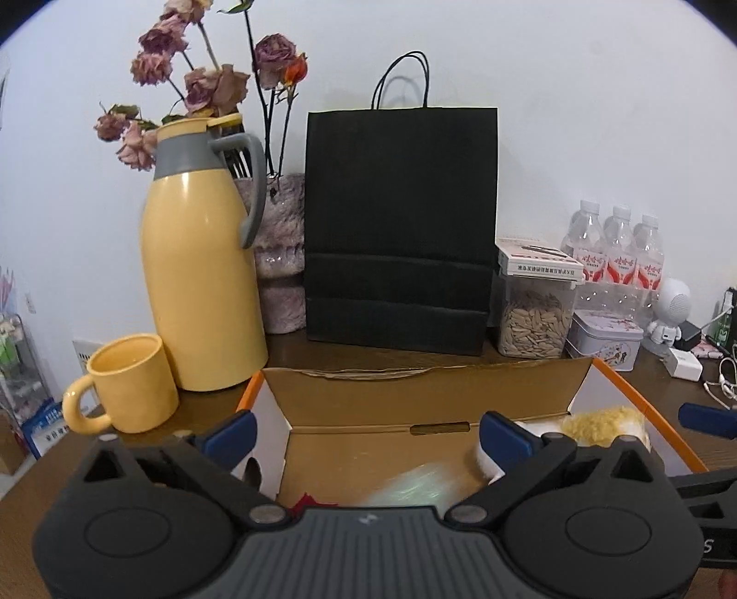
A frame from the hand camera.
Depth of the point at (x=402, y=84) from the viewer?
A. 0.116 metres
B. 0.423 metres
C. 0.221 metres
B.
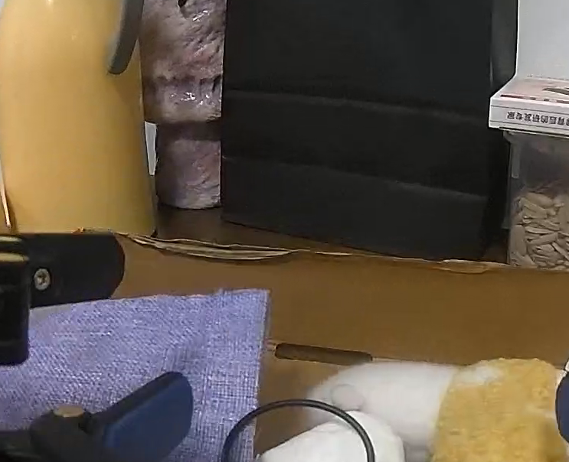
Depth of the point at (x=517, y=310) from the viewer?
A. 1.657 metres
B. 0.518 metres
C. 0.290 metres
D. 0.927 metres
C.
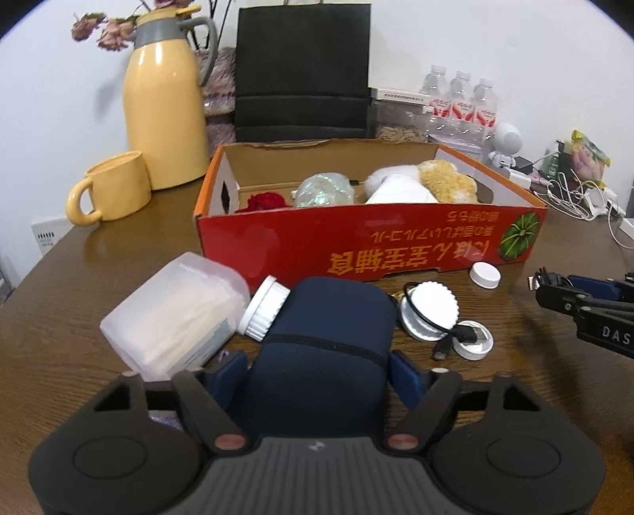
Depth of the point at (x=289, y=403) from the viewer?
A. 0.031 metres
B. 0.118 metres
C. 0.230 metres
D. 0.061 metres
B.
